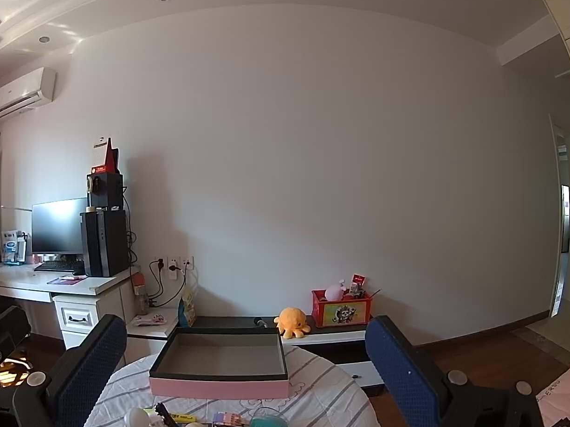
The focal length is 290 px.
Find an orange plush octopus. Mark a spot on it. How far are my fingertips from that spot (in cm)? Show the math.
Where the fingertips would meet: at (246, 315), depth: about 12.9 cm
Orange plush octopus: at (290, 320), depth: about 146.2 cm
Forward = object depth - fingertip depth = 146.2 - 12.9 = 133.3 cm
Right of the fingertips: about 24.8 cm
Down from the fingertips: about 40.7 cm
Straight-line distance = sqrt(forward^2 + right^2 + down^2) = sqrt(133.3^2 + 24.8^2 + 40.7^2) = 141.6 cm
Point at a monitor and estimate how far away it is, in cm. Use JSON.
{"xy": [56, 225], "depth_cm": 164.7}
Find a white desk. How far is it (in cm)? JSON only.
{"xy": [61, 290], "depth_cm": 126.0}
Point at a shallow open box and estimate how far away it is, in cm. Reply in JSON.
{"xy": [219, 385], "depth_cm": 51.0}
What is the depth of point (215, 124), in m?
1.700
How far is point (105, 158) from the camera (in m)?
1.483
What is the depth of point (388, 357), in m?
0.087
